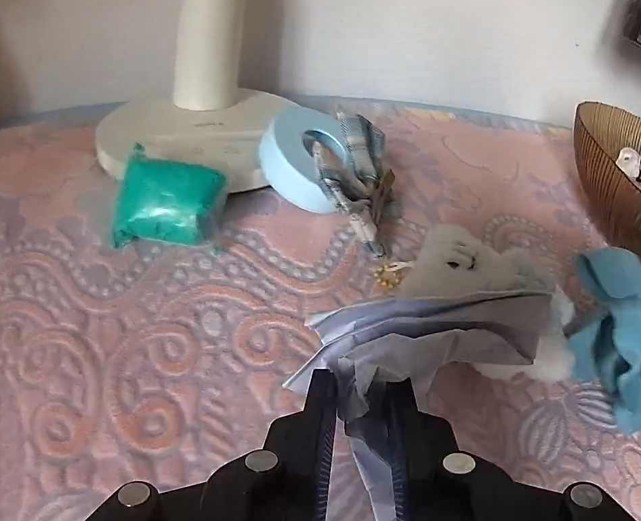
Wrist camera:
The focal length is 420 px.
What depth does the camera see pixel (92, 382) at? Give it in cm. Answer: approx. 14.3 cm
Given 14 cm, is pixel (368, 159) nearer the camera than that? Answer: no
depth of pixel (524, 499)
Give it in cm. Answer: approx. 6.0 cm
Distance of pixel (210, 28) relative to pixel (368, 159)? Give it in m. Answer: approx. 0.147 m
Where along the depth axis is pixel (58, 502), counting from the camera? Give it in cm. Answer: approx. 10.7 cm
